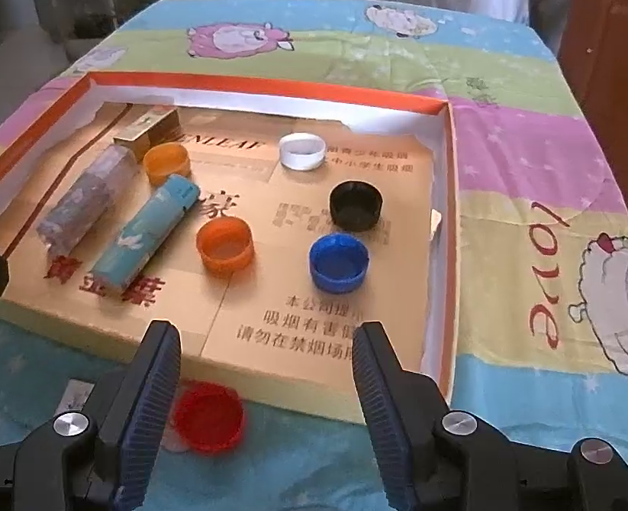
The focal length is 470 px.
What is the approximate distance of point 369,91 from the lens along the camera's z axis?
32.5cm

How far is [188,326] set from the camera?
0.751 feet

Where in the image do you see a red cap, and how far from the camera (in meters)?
(208, 418), 0.193 meters

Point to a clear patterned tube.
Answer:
[85, 200]

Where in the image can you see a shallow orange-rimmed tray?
(447, 223)

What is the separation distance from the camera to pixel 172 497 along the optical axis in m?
0.172

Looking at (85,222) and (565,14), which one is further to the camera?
(565,14)

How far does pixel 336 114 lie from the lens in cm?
34.0

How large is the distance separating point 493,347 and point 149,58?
42.4cm

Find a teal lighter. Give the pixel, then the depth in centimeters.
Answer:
(146, 242), 24.8 centimeters

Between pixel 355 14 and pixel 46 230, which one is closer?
pixel 46 230

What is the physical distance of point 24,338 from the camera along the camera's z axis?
0.710 ft

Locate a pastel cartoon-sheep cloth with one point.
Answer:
(546, 162)

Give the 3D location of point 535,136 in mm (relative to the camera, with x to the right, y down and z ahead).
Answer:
(188, -95, 357)

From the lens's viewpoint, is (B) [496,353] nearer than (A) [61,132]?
Yes

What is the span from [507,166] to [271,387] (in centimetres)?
24.0

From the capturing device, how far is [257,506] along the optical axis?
173 mm

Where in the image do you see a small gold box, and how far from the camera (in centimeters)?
(149,129), 30.9 centimeters

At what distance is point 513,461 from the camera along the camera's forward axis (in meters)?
0.070

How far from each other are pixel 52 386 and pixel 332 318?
5.68 inches

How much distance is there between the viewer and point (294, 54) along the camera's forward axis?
43.9cm

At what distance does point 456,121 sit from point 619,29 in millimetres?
607

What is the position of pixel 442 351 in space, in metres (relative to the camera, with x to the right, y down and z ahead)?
(0.058, 0.043, 0.203)
